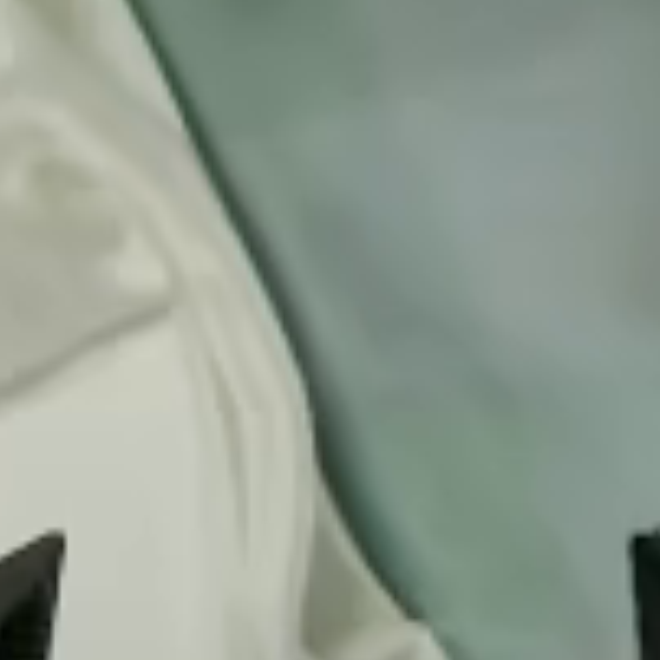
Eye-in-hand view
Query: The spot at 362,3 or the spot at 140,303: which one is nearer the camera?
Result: Between the spot at 362,3 and the spot at 140,303, the lens is nearest to the spot at 362,3.
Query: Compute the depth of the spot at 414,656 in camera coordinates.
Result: From the lens, the spot at 414,656 is about 0.252m away.
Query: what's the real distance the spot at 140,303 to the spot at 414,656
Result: The distance of the spot at 140,303 from the spot at 414,656 is about 0.075m.
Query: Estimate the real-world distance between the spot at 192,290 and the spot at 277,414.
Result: Measured in 3D, the distance from the spot at 192,290 to the spot at 277,414 is 0.024m.
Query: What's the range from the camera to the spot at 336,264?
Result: The camera sees the spot at 336,264 at a depth of 0.228m.
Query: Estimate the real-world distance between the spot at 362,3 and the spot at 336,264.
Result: The segment joining the spot at 362,3 and the spot at 336,264 has a length of 0.043m.
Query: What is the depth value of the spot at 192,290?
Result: As far as I can tell, the spot at 192,290 is 0.243m from the camera.
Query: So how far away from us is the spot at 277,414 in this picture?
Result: The spot at 277,414 lies at roughly 0.242m from the camera.
